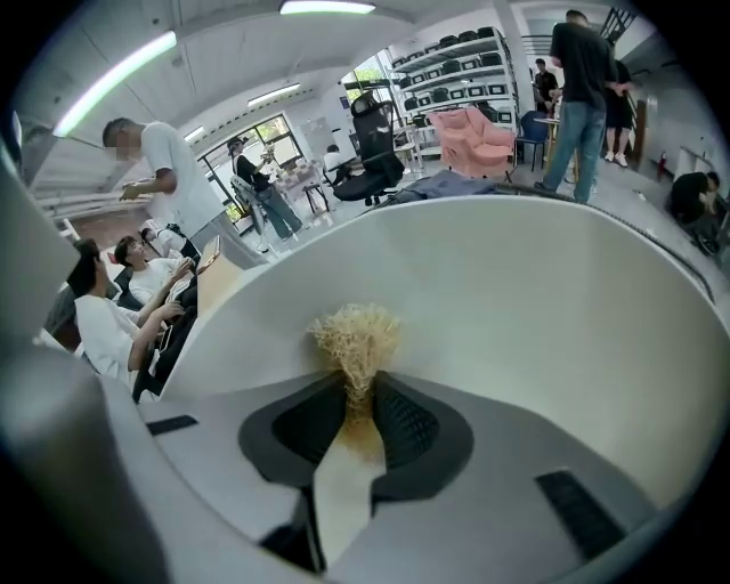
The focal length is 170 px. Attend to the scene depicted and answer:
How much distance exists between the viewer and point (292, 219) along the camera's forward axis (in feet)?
7.841

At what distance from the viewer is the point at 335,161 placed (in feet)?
8.669

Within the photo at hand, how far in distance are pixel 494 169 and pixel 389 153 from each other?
3.430 ft

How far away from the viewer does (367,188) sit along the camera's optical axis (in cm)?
119.9

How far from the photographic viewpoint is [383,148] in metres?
1.167

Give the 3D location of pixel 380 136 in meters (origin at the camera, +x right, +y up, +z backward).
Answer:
(0.142, 1.218, -1.119)

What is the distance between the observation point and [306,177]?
2041mm

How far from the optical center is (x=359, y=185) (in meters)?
1.288

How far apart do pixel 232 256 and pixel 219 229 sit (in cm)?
16.4

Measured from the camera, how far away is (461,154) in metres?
1.203

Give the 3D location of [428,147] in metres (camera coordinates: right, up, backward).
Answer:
(1.474, 3.151, -3.108)

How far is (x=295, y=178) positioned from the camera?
196.6 centimetres

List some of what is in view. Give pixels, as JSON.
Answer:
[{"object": "scrubber", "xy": [356, 335]}]
